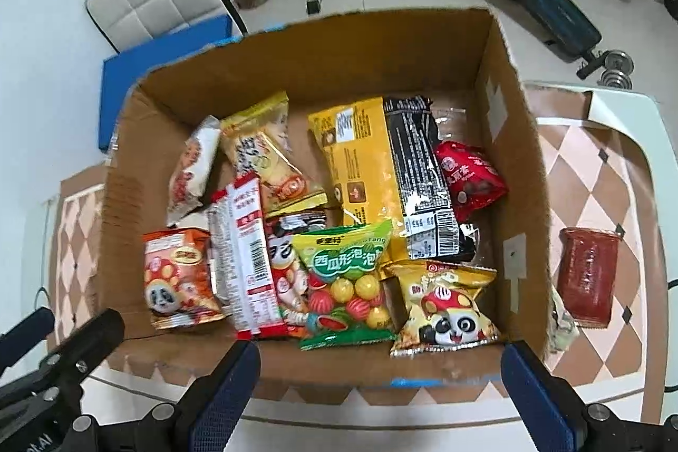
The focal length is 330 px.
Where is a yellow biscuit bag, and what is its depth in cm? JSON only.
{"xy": [374, 144], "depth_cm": 24.8}
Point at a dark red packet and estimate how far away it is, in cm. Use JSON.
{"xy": [591, 251], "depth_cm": 25.0}
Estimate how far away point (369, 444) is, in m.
0.26
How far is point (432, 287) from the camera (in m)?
0.22
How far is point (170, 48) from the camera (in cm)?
60.3
